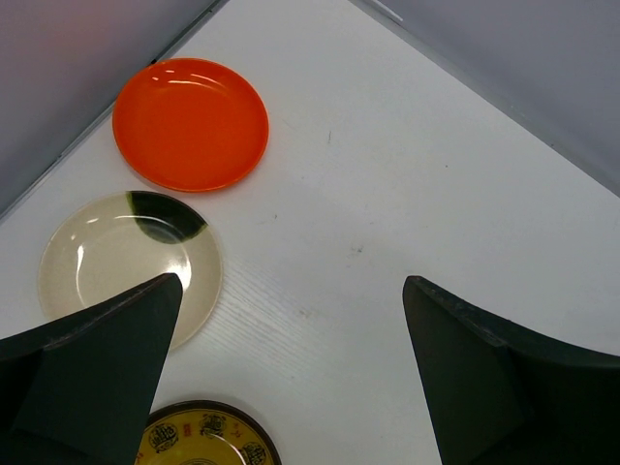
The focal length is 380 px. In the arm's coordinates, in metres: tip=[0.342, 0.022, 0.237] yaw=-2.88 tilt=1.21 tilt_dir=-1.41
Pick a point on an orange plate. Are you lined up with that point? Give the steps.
Orange plate: pixel (190, 124)
Going straight down, the gripper lands at: (239, 327)
Offset right in the picture: about -0.063 m
Offset up in the picture: about 0.201 m
Picture right, in the arm's axes = (cos(yaw), sin(yaw)) = (cos(-2.88), sin(-2.88)) = (-0.966, -0.259)
Picture up, in the arm's axes = (-sin(yaw), cos(yaw)) = (0.259, -0.966)
Move = offset right * picture right + offset up * picture up = -0.063 * (-0.966, -0.259) + 0.201 * (0.259, -0.966) = (0.113, -0.178) m
Goal = tip + move = (0.342, 0.022) + (0.113, -0.178) = (0.455, -0.156) m
Distance to move = sqrt(0.113^2 + (-0.178)^2) = 0.211 m
Lined up (within 0.02 m)? 0.211 >= 0.02, so no
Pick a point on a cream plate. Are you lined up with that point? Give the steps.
Cream plate: pixel (116, 262)
Going straight down, the gripper lands at: (239, 327)
Offset right in the picture: about -0.114 m
Offset up in the picture: about 0.053 m
Picture right, in the arm's axes = (cos(yaw), sin(yaw)) = (cos(-2.88), sin(-2.88)) = (-0.966, -0.259)
Picture up, in the arm's axes = (-sin(yaw), cos(yaw)) = (0.259, -0.966)
Move = offset right * picture right + offset up * picture up = -0.114 * (-0.966, -0.259) + 0.053 * (0.259, -0.966) = (0.124, -0.022) m
Goal = tip + move = (0.342, 0.022) + (0.124, -0.022) = (0.466, 0.000) m
Distance to move = sqrt(0.124^2 + (-0.022)^2) = 0.126 m
Lined up (within 0.02 m)? 0.126 >= 0.02, so no
